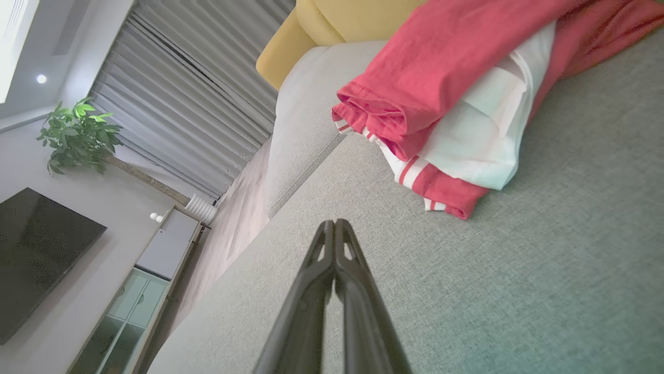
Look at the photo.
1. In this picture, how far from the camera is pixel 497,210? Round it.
Somewhere near 15 centimetres.
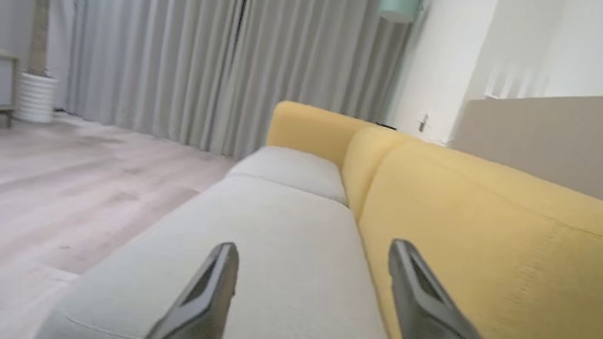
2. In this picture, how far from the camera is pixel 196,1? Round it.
Somewhere near 355 centimetres.
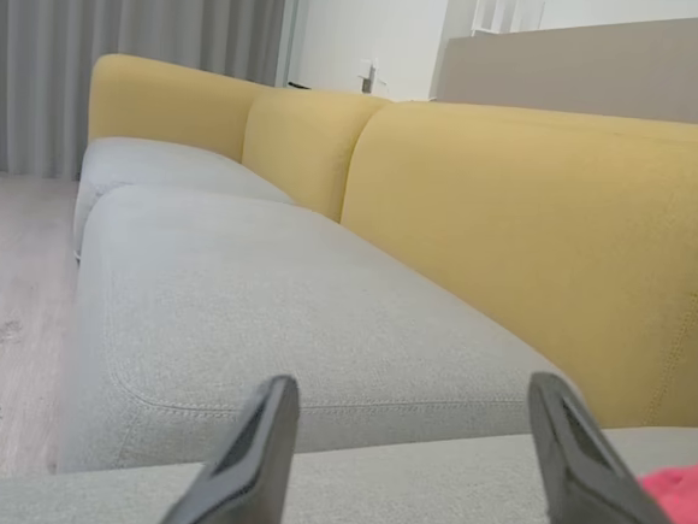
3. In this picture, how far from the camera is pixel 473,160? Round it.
Somewhere near 108 centimetres.
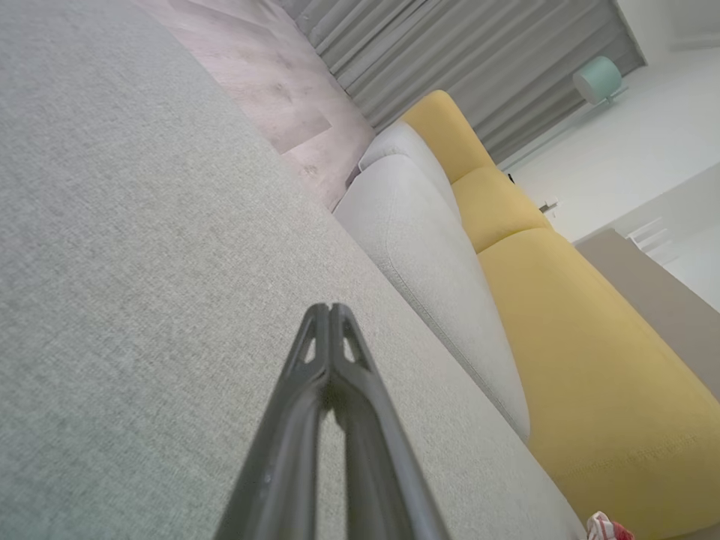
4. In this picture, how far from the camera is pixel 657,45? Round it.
Somewhere near 304 centimetres.
